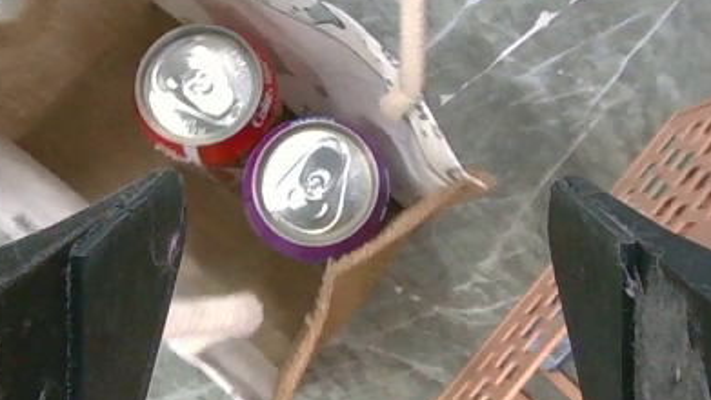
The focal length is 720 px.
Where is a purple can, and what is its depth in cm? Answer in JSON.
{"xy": [313, 177], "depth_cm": 30.7}
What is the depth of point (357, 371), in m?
0.400
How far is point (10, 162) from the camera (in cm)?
30.9
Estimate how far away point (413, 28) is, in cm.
25.5
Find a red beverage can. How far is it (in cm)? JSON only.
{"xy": [204, 86], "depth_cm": 31.0}
